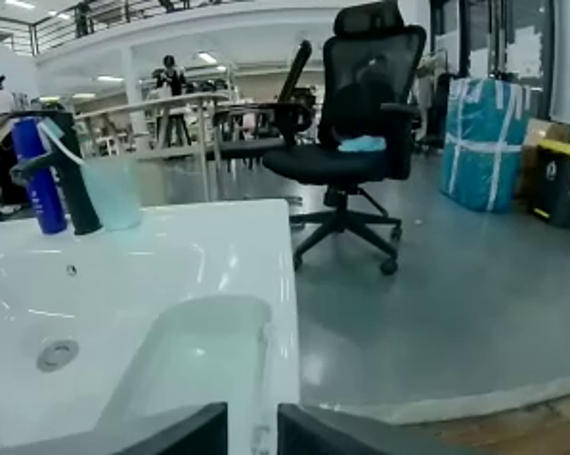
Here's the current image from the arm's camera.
The camera sees point <196, 50> at a depth of 509 cm.
The camera sees point <494, 238> at a depth of 145 cm.
The camera sees point <347, 14> at a depth of 124 cm.
The camera sees point <102, 182> at a depth of 34 cm.
